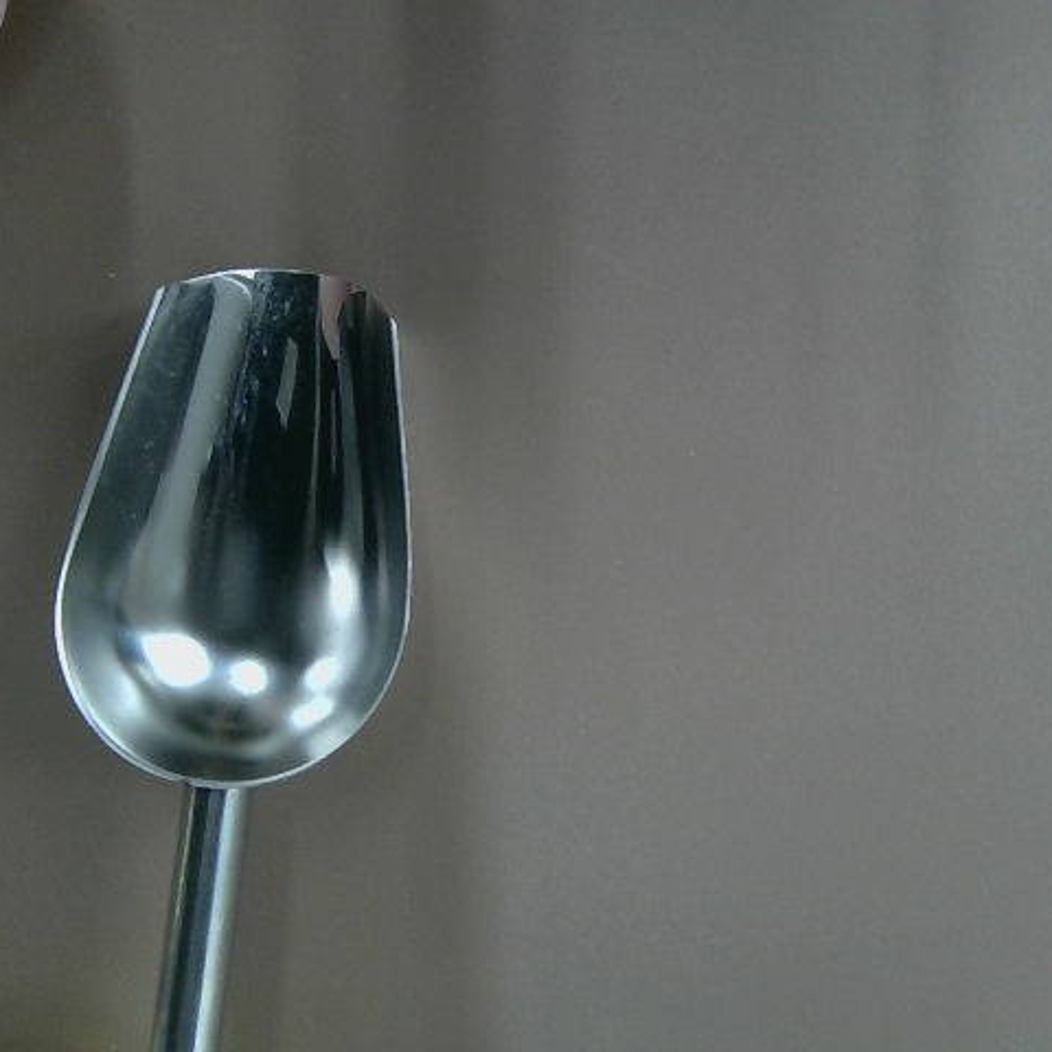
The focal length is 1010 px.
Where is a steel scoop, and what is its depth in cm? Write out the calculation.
Pixel: (233, 603)
Edges: (233, 272), (233, 897)
Apparent size = 897 - 272 = 625 px
Actual size ≈ 18.2 cm
Depth = focal length · actual size / apparent size = 1010 · 18.2 / 625 = 29.4 cm
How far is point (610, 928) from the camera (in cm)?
33.6
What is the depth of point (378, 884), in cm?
33.6
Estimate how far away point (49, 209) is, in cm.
31.3
